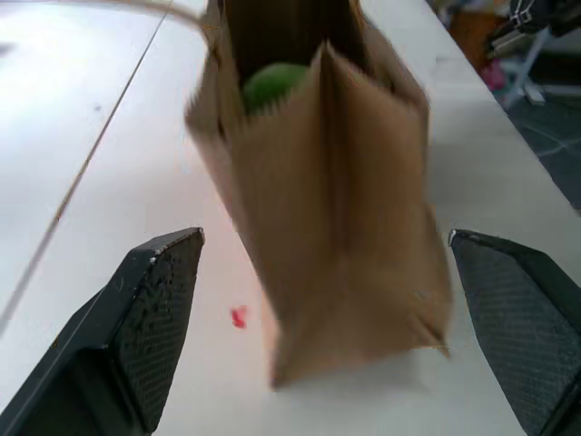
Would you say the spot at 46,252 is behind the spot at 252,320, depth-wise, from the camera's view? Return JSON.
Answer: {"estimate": true}
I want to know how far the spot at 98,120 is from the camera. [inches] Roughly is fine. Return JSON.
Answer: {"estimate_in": 13}
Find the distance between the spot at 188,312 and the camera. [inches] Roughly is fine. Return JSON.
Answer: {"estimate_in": 4}
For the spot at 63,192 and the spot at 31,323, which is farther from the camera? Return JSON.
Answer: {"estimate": "spot at 63,192"}
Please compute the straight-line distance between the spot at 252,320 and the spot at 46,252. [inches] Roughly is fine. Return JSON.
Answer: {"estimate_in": 6}
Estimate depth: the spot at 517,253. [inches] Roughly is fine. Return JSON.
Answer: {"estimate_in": 3}
